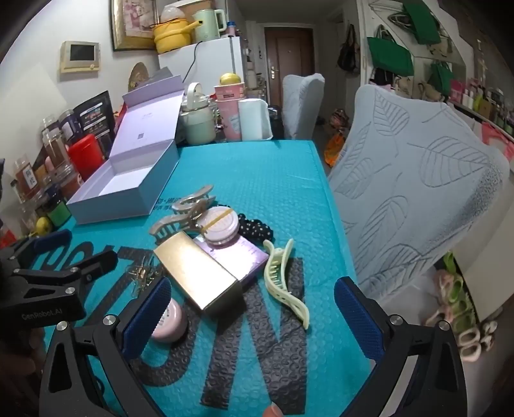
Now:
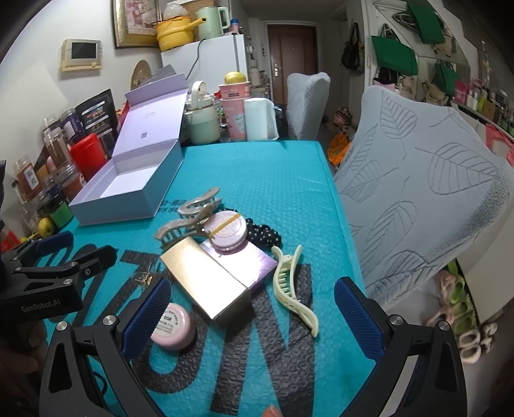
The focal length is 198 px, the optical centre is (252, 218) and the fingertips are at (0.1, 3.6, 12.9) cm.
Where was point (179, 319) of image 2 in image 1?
[170, 311]
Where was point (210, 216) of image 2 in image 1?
[203, 211]
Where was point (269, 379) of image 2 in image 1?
[260, 372]
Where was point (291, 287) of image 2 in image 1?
[282, 280]
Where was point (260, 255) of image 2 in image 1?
[251, 249]
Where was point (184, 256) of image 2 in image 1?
[177, 250]
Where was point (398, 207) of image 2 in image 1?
[391, 202]
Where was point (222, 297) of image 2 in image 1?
[213, 289]
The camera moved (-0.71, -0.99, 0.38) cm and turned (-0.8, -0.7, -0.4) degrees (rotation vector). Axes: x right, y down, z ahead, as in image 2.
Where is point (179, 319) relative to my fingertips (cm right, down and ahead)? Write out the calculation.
In image 1: (170, 311)
Lens distortion: too large to triangulate
Estimated depth ≈ 16.3 cm
Right of the camera ≈ -7.0 cm
Down from the camera ≈ 9.6 cm
Offset = (right, down, depth) − fingertips = (-7.0, 9.6, 16.3) − (0.1, 3.6, 12.9) = (-7.1, 6.0, 3.4) cm
Would the fingertips close on that exact spot? no
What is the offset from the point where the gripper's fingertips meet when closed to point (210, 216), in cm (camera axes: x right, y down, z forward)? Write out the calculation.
In image 1: (203, 211)
Lens distortion: small
With the camera's turn undone = (203, 211) rotated by (0.8, 0.7, 0.4) degrees = (206, 208)
Shift in y = 208 − 216 = -8 px, too small to triangulate
Estimated depth ≈ 26.1 cm
Right of the camera ≈ -5.7 cm
Down from the camera ≈ -0.4 cm
Offset = (right, down, depth) − fingertips = (-5.7, -0.4, 26.1) − (0.1, 3.6, 12.9) = (-5.8, -4.0, 13.2) cm
Would the fingertips close on that exact spot? no
